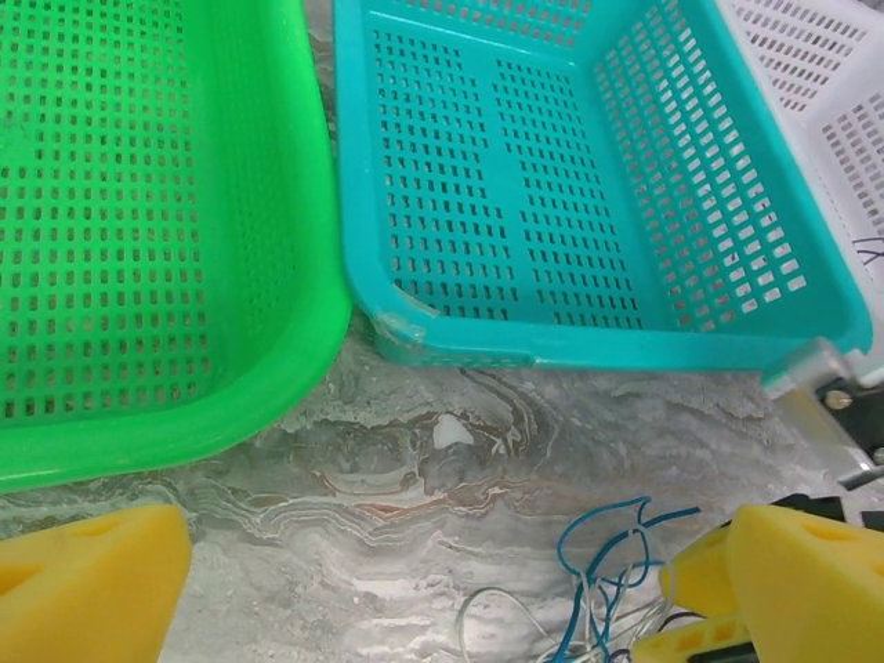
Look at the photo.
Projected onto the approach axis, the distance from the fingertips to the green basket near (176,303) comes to 6 in.
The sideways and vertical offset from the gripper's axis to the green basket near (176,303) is 5 in to the left and 1 in down.
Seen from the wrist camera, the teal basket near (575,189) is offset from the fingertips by 3 in to the right.
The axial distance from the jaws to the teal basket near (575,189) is 13 in.
